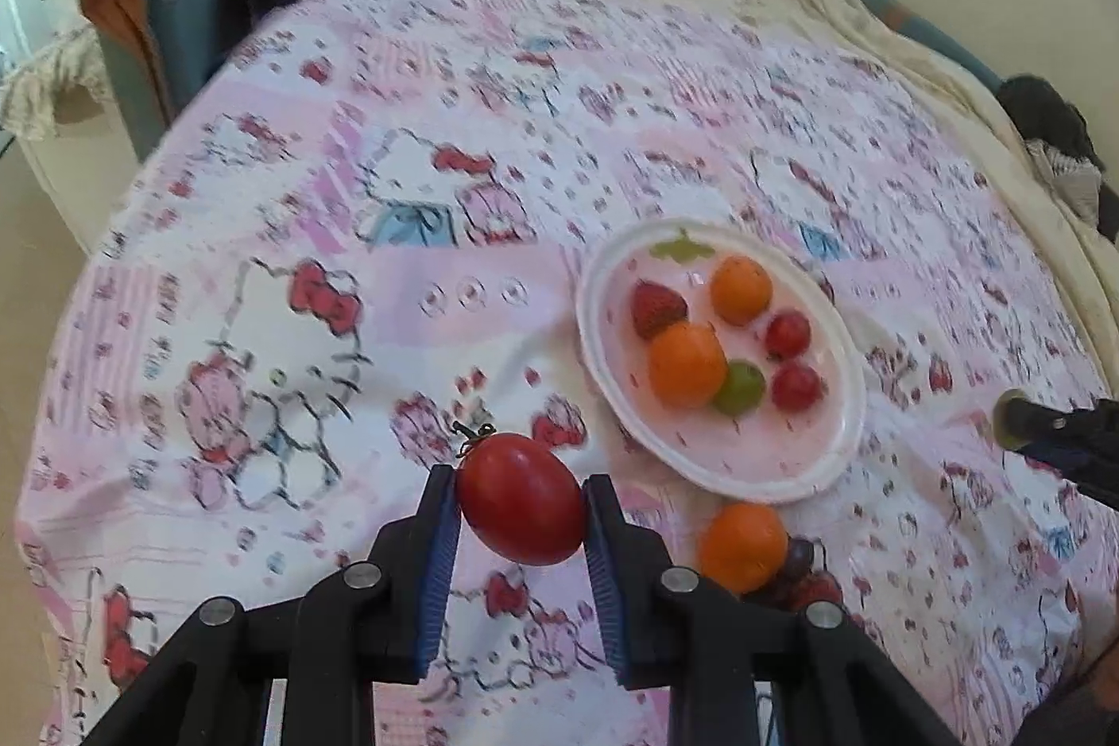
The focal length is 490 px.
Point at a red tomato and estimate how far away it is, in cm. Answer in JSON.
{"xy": [522, 503], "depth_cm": 10.2}
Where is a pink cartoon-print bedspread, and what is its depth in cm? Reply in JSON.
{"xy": [341, 266], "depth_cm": 25.0}
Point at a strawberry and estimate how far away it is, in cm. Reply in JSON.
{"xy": [655, 305], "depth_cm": 26.7}
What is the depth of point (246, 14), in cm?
35.4
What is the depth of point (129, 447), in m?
0.19
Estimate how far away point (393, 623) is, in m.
0.07
